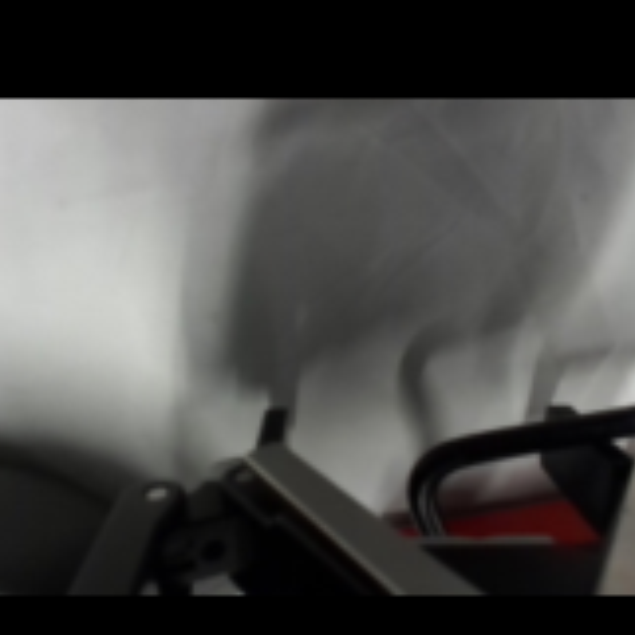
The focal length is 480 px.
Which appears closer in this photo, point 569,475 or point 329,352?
point 569,475

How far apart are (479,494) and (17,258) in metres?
0.182

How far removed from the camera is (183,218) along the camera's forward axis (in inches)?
5.33

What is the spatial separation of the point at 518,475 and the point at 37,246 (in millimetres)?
186

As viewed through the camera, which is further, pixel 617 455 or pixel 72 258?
pixel 72 258

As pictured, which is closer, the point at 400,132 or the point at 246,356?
the point at 400,132

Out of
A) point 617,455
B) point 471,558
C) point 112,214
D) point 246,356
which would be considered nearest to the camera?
point 471,558

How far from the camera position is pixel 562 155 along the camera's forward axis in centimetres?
13.7

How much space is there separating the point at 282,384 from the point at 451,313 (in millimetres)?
60

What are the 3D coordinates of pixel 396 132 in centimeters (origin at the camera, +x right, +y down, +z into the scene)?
(2.1, -4.9, 13.1)

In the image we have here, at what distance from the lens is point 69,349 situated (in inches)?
5.82

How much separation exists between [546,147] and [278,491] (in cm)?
11.7

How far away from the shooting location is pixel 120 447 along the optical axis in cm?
16.4

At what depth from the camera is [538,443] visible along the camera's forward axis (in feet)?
0.430

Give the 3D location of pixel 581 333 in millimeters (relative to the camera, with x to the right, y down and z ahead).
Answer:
(90, 5, 161)

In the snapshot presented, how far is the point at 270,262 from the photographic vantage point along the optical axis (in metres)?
0.142

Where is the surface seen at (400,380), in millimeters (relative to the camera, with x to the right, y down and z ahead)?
(28, 22, 163)

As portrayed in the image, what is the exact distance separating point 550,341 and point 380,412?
0.205 ft

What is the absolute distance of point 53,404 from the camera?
0.509ft

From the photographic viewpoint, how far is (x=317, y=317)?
0.151 metres

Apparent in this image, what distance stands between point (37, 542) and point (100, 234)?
8.5cm

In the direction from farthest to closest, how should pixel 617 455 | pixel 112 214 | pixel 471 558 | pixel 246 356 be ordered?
pixel 246 356
pixel 112 214
pixel 617 455
pixel 471 558

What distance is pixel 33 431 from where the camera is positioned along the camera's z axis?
15.9 cm
